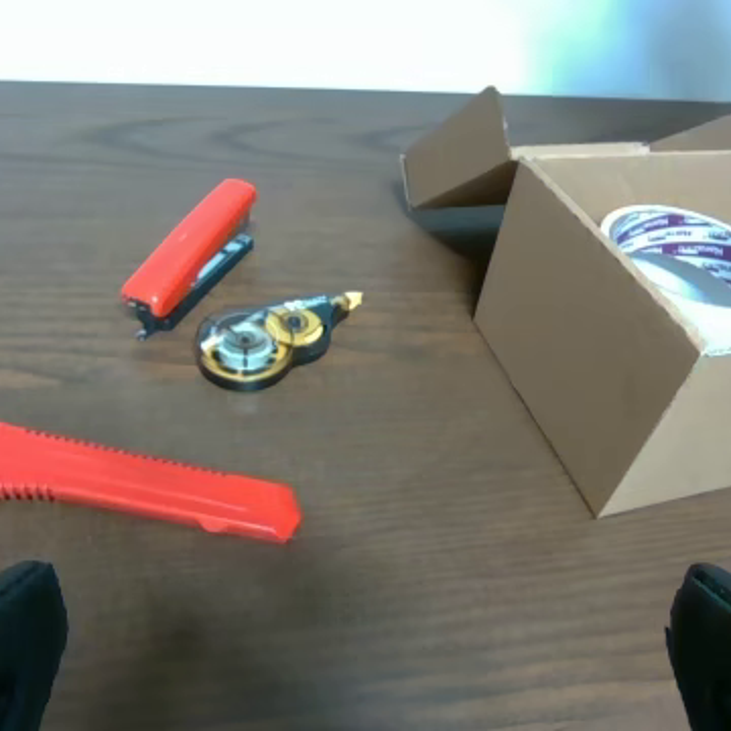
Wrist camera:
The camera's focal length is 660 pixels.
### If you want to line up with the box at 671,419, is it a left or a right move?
Right

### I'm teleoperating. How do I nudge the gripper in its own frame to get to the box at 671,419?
Right by 0.112 meters, down by 0.050 meters, forward by 0.136 meters

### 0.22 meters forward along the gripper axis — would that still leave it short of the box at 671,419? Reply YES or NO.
NO

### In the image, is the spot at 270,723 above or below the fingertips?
Below

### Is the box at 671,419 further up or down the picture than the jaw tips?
Up

